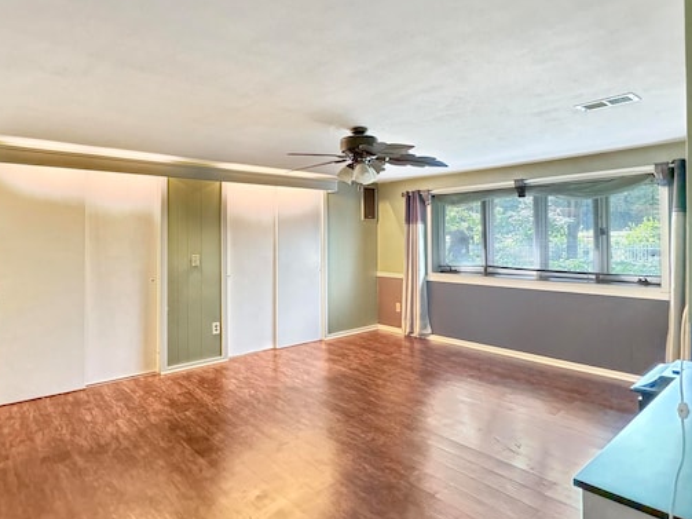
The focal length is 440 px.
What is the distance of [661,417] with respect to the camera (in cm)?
155

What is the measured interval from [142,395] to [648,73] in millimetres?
4336

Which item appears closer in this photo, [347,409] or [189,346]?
[347,409]

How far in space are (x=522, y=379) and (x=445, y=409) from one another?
122 cm

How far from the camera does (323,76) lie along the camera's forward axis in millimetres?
2263

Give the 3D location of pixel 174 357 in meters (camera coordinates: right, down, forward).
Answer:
(-1.86, 1.06, 4.58)

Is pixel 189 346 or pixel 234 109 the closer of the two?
pixel 234 109

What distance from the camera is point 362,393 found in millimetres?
3981

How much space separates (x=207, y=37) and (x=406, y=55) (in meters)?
0.91

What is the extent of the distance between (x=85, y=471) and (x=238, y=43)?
2617 millimetres

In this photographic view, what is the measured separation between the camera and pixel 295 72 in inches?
86.5

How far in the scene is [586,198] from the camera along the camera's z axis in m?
4.68

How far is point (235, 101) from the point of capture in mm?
2599

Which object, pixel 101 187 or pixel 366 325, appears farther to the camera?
pixel 366 325

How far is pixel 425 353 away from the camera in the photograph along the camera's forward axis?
17.5ft

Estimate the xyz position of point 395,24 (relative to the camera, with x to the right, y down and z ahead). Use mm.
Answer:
(193, -940, 1765)

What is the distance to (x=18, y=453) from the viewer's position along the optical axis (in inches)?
109

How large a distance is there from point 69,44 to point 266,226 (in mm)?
3653

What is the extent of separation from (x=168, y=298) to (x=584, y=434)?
12.8 feet

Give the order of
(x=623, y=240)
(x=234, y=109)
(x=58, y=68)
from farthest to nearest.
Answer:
(x=623, y=240) > (x=234, y=109) > (x=58, y=68)

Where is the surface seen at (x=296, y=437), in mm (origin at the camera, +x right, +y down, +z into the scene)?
(-359, 1267, 3091)

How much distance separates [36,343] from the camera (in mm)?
3701

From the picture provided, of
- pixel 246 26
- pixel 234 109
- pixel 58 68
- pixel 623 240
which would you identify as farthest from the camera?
pixel 623 240
